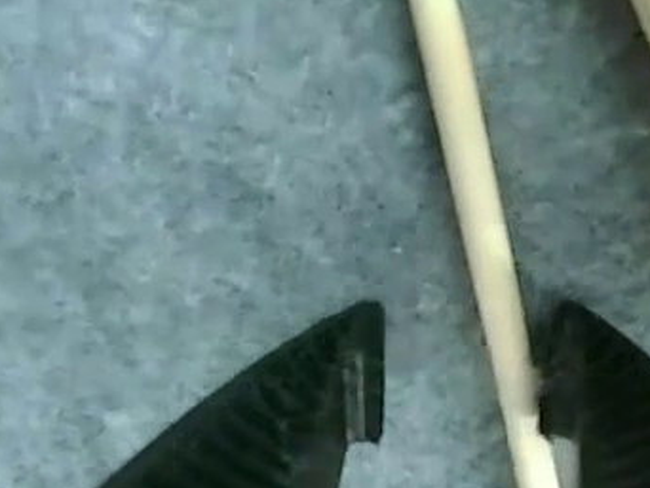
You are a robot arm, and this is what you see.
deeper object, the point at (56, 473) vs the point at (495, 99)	the point at (56, 473)
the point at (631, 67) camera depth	4 inches
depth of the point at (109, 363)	5 inches
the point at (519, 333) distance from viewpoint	5 inches
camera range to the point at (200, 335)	5 inches
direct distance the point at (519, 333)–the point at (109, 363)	2 inches
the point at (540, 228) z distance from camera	4 inches
